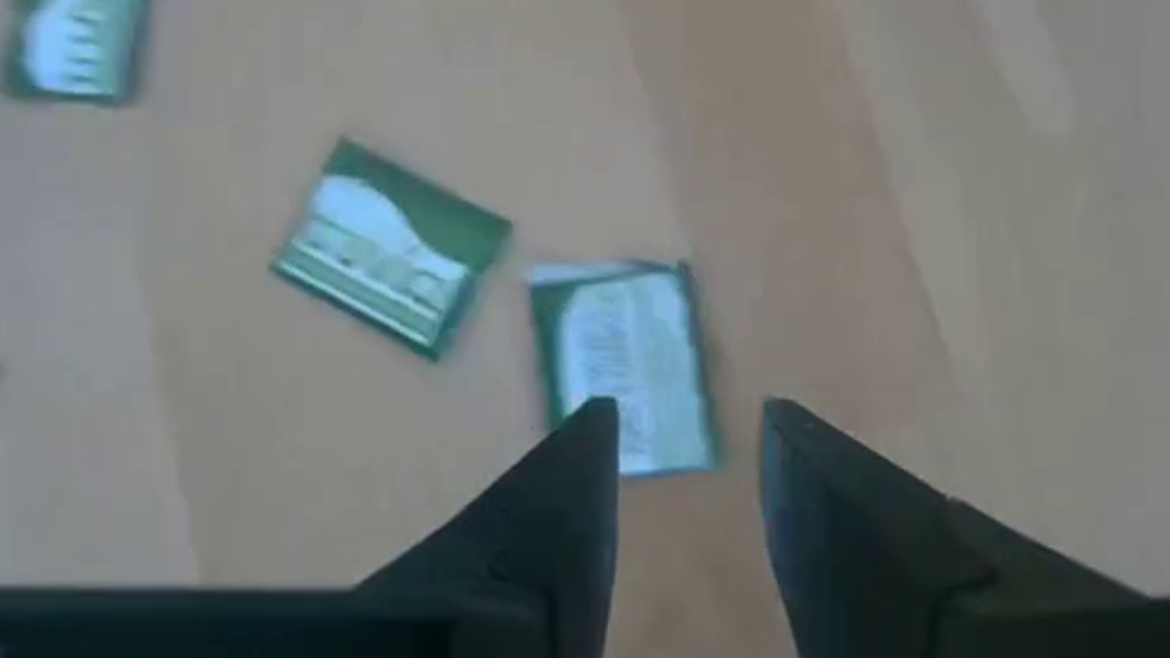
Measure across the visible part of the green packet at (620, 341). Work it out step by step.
True size ≈ 5.1 cm
Edge pixels: (611, 261), (635, 475)
Apparent size = √((635 − 611)² + (475 − 261)²) = 215 px
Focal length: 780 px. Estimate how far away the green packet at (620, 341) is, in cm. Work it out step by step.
Depth = focal length × true size ÷ apparent size = 780 × 5.1 ÷ 215 = 18.5 cm
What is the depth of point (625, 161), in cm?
18.9
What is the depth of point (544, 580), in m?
0.062
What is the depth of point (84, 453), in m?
0.199
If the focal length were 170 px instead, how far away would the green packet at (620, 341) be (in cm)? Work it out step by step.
Depth = focal length × true size ÷ apparent size = 170 × 5.1 ÷ 215 = 4.0 cm
